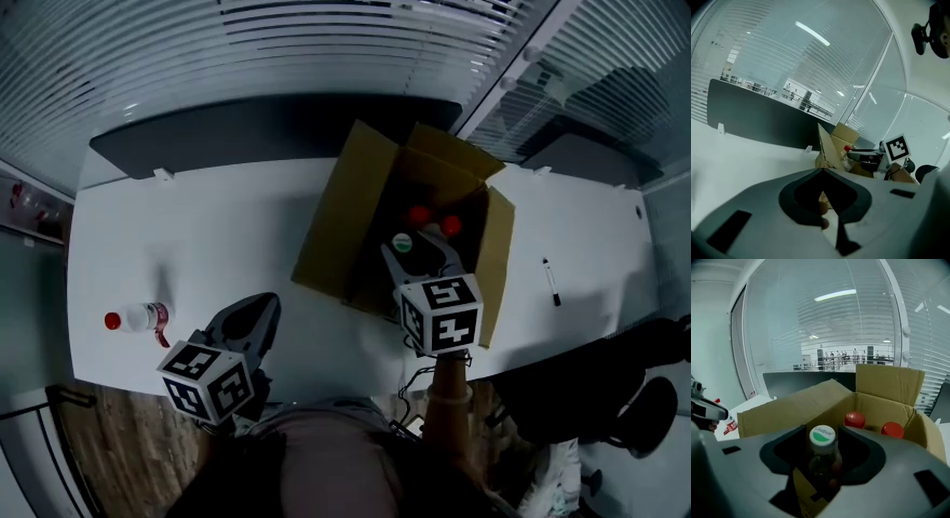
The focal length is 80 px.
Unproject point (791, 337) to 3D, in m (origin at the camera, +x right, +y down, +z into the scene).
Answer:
(-0.183, -0.316, 0.424)

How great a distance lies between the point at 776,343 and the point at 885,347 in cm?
65.5

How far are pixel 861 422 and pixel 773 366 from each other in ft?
2.28

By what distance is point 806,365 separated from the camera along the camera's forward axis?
0.46 metres

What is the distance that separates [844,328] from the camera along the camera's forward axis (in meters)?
0.29

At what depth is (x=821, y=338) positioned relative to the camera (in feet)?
1.17

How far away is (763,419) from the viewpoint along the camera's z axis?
0.12m

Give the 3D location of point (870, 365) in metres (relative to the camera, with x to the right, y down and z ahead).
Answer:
(0.125, -0.058, 0.175)

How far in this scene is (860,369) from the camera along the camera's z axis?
0.648 ft

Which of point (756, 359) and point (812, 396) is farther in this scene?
point (756, 359)

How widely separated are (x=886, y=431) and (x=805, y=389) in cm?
20.0

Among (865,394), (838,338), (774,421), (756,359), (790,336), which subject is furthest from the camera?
(756,359)

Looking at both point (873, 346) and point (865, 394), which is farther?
point (873, 346)

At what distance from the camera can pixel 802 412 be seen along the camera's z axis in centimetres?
15.9

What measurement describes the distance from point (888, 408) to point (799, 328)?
0.54 m

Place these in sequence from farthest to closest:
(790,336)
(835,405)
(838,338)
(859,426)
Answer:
(790,336) → (838,338) → (835,405) → (859,426)

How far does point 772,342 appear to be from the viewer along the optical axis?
19.46 inches

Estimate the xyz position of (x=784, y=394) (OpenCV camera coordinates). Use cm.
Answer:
(-25.8, 4.5, 53.3)

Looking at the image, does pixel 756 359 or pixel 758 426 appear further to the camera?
pixel 756 359

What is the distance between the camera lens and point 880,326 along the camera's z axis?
0.22m

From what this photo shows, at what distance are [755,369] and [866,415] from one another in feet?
3.42

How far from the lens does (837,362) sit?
14.43 inches

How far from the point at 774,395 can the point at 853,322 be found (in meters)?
0.71
